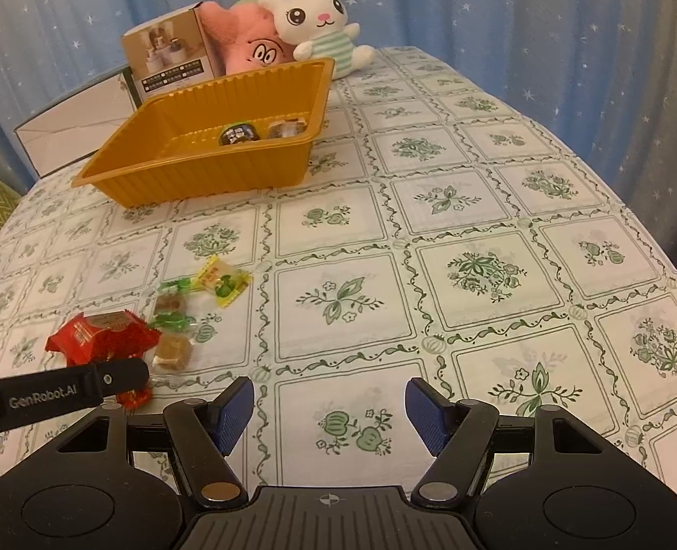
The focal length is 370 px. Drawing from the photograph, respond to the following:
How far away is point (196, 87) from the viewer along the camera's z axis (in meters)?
0.417

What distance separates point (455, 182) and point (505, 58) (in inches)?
24.06

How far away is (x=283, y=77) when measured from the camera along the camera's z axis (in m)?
0.405

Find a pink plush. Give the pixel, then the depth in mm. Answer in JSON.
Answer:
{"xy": [256, 47], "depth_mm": 492}

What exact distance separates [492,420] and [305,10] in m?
0.562

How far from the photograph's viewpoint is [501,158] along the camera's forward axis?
12.57 inches

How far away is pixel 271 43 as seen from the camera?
0.495 metres

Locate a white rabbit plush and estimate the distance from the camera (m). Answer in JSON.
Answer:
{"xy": [315, 22], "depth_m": 0.452}

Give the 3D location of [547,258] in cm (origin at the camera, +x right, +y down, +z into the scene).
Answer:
(14.6, -1.3, 23.1)

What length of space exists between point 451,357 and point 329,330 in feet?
0.241

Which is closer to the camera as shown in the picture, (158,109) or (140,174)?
(140,174)

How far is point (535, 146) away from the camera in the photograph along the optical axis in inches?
13.00

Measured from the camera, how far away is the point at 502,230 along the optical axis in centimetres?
25.6

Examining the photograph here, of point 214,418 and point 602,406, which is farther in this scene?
point 602,406

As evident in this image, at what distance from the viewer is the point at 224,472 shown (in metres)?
0.060

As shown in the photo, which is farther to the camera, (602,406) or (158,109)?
(158,109)

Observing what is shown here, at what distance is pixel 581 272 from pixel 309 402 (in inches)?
7.80

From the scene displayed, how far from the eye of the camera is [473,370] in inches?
7.37

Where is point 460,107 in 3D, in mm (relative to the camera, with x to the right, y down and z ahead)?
(146, -202, 396)

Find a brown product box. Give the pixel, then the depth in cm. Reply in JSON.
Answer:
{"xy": [165, 62], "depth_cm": 47.4}
